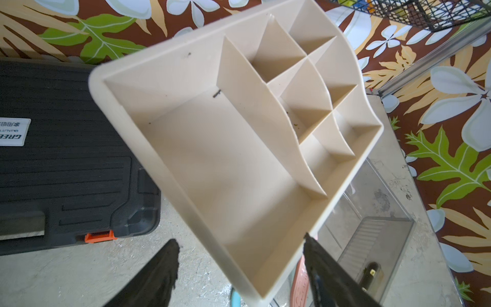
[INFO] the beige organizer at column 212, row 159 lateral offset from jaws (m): left 0.027
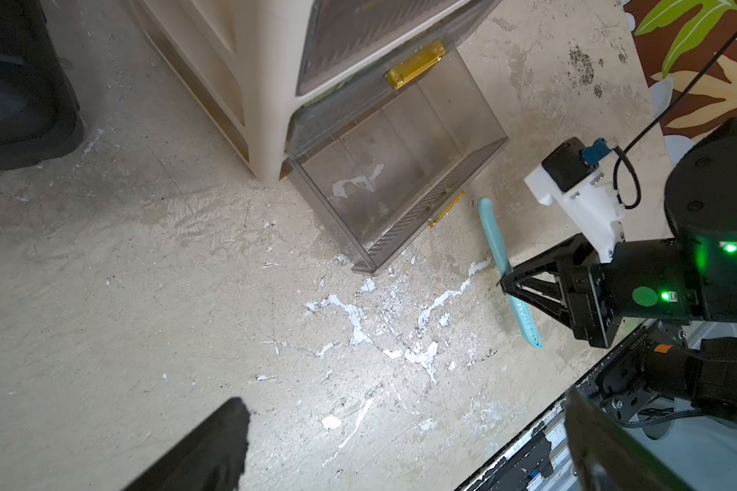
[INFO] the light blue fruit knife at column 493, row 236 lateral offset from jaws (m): right 0.089
